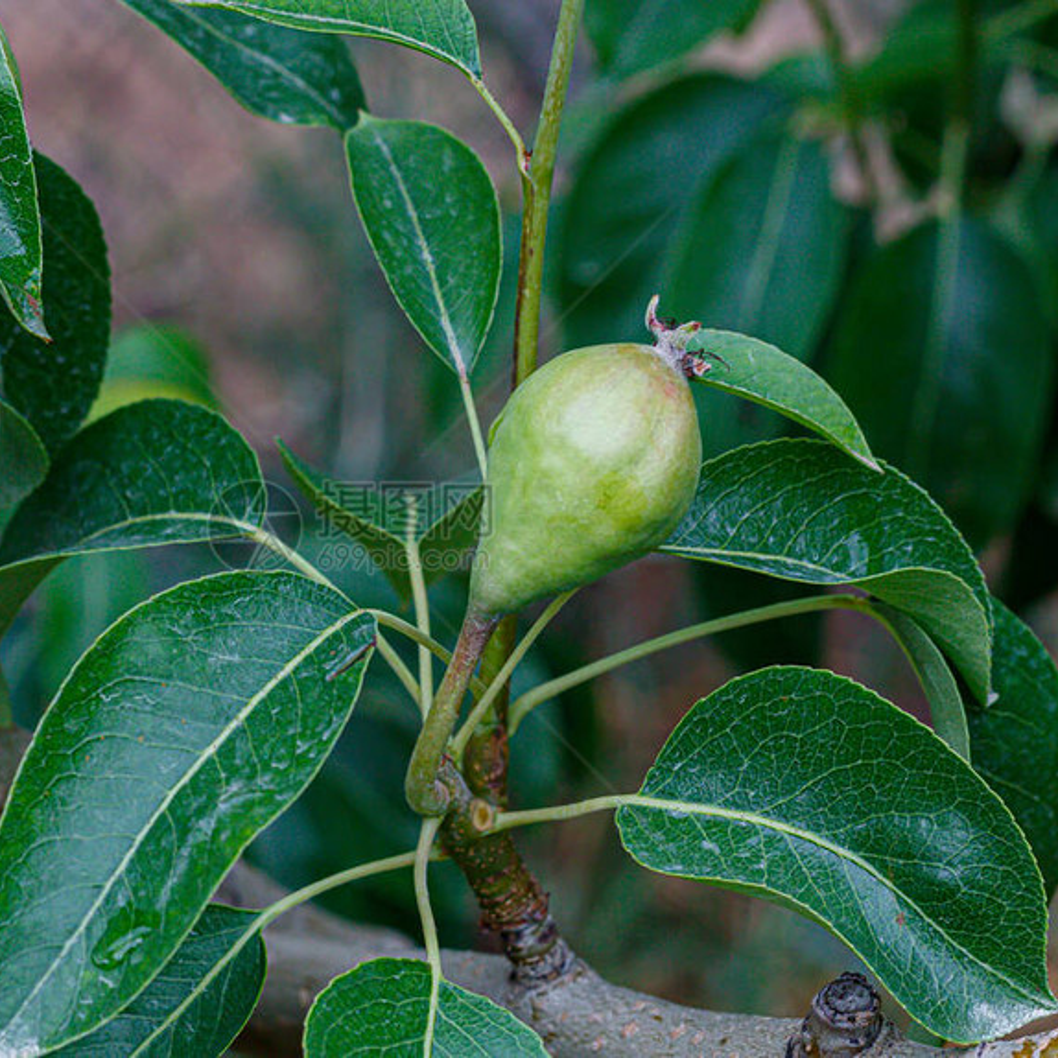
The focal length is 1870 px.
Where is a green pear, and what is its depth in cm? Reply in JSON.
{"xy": [587, 472], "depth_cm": 20.2}
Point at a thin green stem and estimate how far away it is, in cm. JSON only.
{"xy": [673, 640], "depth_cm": 24.9}
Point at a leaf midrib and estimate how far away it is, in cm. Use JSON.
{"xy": [163, 813], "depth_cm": 20.5}
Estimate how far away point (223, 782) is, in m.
0.208
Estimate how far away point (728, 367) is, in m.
0.220
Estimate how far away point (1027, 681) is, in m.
0.251
